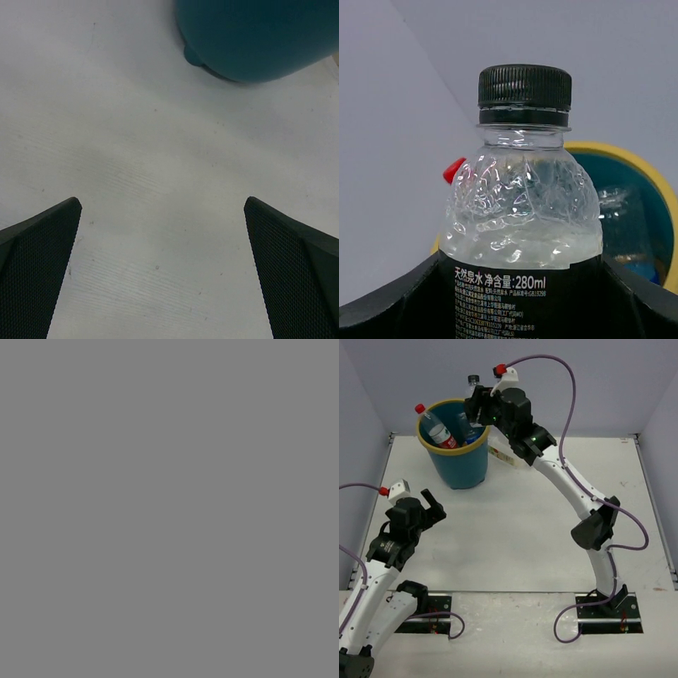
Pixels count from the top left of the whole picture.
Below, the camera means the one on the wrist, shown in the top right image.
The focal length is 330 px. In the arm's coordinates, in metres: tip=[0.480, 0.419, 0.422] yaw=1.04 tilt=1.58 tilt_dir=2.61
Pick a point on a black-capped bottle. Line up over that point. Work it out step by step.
Black-capped bottle: at (524, 277)
Where the gripper would land: (520, 246)
Gap right in the image ≈ 0.017 m
Gap up in the image ≈ -0.037 m
Image right, in the arm's axes = (cos(yaw), sin(yaw)) = (cos(1.04), sin(1.04)) = (0.506, 0.862)
Image up, in the arm's axes = (-sin(yaw), cos(yaw)) = (-0.862, 0.506)
Move = gap right × image right + gap up × image up = 0.017 × (0.506, 0.862) + (-0.037) × (-0.862, 0.506) = (0.040, -0.004) m
New position = tip + move = (0.480, 0.419) + (0.040, -0.004) = (0.520, 0.415) m
Length of the move = √(0.040² + (-0.004)²) = 0.040 m
Lined up before moving (within 0.02 m)? 0.040 ≥ 0.02, so no
